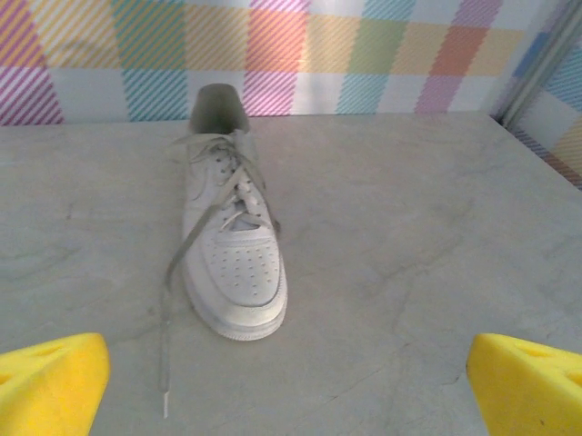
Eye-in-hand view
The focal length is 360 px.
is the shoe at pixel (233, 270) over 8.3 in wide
no
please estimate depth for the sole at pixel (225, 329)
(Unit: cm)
31.8 cm
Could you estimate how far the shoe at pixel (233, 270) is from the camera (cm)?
31.9 cm
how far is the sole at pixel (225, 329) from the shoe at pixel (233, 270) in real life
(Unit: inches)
2.1 in
